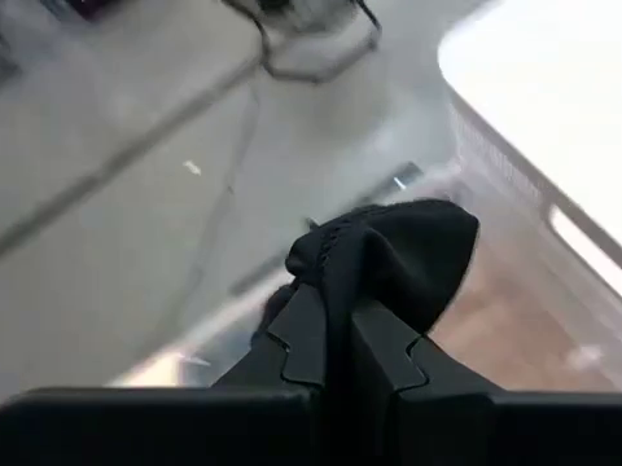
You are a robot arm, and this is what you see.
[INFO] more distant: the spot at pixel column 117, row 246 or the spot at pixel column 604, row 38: The spot at pixel column 117, row 246.
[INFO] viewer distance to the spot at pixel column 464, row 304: 0.40 meters.
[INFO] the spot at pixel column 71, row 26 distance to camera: 2.37 meters.
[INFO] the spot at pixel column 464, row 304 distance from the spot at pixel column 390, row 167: 1.08 meters.
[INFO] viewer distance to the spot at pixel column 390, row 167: 1.43 meters.
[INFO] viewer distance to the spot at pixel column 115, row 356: 1.47 meters.
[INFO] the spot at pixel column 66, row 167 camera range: 1.94 meters.
